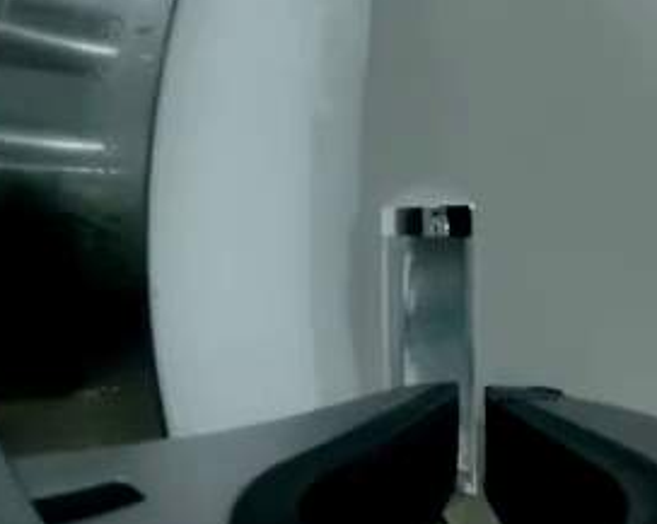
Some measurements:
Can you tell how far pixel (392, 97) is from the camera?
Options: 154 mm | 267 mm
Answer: 154 mm
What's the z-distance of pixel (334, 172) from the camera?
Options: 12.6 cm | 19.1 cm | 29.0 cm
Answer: 19.1 cm
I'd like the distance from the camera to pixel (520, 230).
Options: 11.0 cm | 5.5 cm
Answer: 11.0 cm
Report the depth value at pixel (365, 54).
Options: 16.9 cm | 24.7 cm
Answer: 16.9 cm
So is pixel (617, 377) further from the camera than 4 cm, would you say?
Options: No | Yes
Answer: Yes
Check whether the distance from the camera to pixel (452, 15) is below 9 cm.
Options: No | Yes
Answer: No
